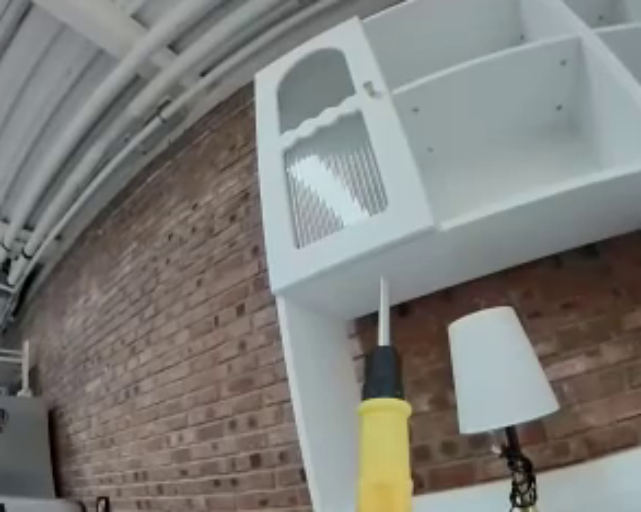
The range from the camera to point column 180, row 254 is 1368 millimeters.
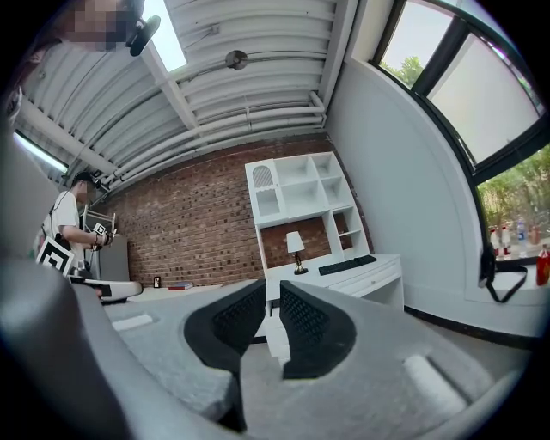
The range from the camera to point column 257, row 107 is 1489 millimeters.
